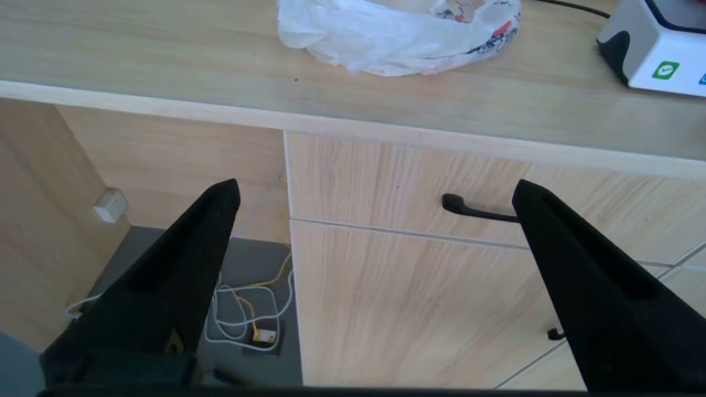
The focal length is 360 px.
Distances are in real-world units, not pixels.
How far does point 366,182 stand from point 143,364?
0.324 m

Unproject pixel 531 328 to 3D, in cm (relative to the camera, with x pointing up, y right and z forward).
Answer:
(-20.4, 29.4, 59.8)

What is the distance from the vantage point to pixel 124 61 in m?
0.362

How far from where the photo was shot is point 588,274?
3.53 inches

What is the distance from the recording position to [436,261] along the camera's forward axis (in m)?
0.478

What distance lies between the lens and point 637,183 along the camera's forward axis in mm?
347

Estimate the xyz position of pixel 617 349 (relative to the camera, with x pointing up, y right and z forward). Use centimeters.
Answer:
(-3.2, 5.8, 7.9)

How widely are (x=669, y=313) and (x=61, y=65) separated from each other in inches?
18.52

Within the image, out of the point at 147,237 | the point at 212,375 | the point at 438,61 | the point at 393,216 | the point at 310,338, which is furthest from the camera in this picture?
the point at 147,237

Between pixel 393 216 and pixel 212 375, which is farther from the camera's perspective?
pixel 212 375

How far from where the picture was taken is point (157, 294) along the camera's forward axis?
3.11 inches

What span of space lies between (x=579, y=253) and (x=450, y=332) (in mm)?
596

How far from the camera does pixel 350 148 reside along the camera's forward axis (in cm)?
34.5

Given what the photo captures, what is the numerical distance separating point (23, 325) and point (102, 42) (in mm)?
1032

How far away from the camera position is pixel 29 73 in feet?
1.112

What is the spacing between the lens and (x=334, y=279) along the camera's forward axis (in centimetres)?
53.9

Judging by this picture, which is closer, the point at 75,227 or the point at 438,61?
the point at 438,61

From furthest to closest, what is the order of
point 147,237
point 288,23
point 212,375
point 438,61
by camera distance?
point 147,237
point 212,375
point 438,61
point 288,23

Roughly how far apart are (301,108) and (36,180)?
0.982m

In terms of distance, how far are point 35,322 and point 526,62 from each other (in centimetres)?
136.3

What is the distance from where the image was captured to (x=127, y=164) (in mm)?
1099

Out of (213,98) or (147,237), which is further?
(147,237)

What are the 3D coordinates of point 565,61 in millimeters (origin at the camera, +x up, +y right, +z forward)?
(167, 249, 423)
